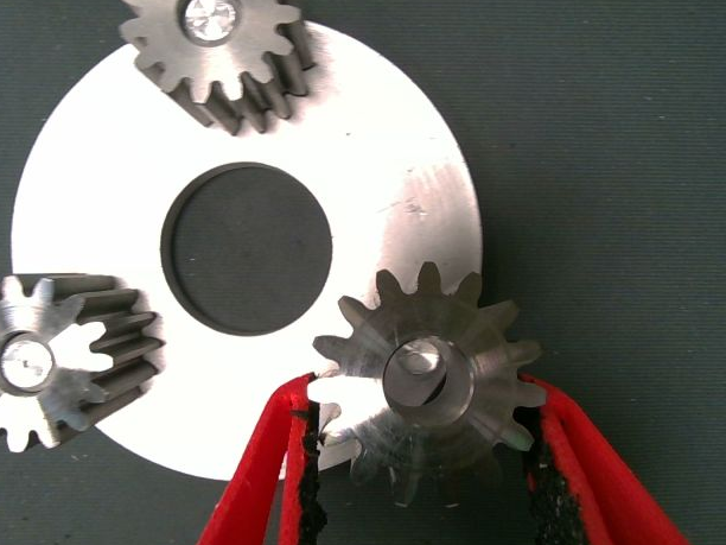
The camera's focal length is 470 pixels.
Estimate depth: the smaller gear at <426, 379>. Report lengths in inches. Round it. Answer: 3 in
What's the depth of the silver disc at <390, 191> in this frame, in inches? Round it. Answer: 5 in
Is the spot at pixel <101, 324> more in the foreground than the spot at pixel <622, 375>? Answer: yes
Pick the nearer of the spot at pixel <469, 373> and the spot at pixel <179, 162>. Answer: the spot at pixel <469, 373>
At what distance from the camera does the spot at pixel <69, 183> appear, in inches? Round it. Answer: 5 in
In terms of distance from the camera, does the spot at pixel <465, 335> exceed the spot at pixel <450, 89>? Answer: no
